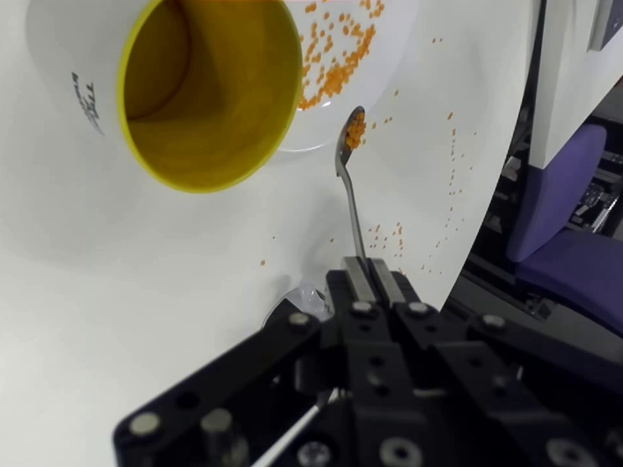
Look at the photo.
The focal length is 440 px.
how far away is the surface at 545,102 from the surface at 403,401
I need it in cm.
65.6

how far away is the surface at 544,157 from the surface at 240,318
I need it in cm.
56.3

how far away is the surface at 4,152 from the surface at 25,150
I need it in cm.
0.9

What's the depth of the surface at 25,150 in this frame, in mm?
209

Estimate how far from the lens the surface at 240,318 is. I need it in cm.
40.2

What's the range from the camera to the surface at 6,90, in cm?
19.2

